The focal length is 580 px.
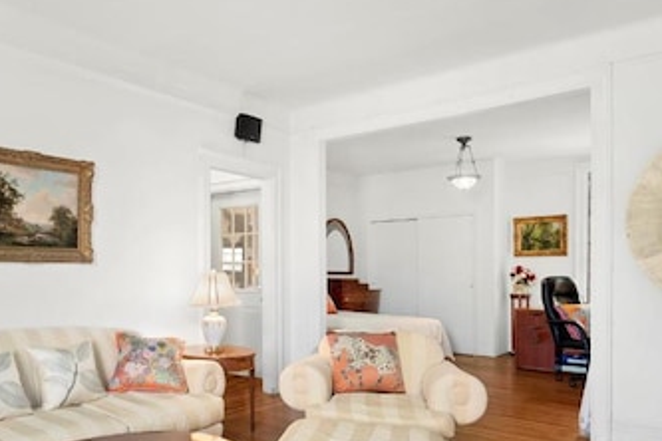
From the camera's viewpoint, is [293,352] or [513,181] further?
[513,181]

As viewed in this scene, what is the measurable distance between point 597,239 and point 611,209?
8.2 inches

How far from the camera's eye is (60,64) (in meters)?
3.60

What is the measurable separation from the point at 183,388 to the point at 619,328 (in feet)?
9.38

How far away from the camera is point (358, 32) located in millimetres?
4053

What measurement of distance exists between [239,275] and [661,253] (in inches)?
165

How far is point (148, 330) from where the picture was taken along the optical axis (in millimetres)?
4091

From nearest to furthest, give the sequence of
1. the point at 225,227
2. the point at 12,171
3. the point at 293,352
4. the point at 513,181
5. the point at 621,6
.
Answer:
the point at 12,171, the point at 621,6, the point at 293,352, the point at 225,227, the point at 513,181

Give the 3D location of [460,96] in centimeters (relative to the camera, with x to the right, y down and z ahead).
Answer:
(95, -95, 490)

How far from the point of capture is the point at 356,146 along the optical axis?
22.9ft

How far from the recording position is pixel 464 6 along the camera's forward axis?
3.80 metres

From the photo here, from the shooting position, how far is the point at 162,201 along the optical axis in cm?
431

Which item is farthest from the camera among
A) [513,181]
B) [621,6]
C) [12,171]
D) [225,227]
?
[513,181]

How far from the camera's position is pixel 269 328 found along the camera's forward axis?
5.39 m

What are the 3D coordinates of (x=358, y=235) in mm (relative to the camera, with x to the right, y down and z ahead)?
(356, 249, 9054)

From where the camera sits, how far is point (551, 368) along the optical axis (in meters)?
7.02

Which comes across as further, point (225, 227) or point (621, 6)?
point (225, 227)

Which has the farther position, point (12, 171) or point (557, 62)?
point (557, 62)

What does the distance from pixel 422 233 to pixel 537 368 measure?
7.94 feet

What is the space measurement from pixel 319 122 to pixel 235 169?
1017 millimetres

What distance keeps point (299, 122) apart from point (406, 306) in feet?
13.0

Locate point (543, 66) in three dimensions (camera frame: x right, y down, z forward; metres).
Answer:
(1.44, -1.07, 4.58)

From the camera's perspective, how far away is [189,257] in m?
4.48
